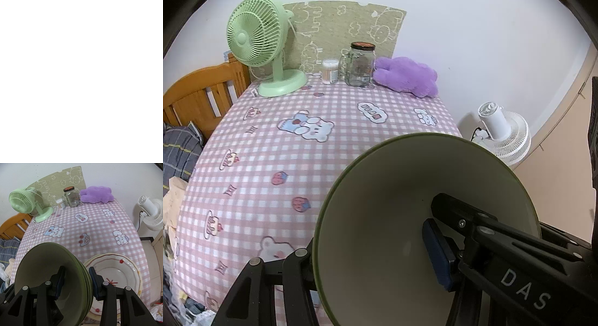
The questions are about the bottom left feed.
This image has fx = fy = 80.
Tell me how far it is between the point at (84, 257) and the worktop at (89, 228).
approx. 0.142 meters

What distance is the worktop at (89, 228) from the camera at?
approx. 0.353 meters

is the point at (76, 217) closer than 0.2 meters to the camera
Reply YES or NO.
NO

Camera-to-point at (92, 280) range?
approx. 0.084 meters

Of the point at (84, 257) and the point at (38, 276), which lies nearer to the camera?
the point at (38, 276)

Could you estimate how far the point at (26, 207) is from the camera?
approx. 0.339 meters

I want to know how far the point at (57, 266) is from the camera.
approx. 0.114 meters

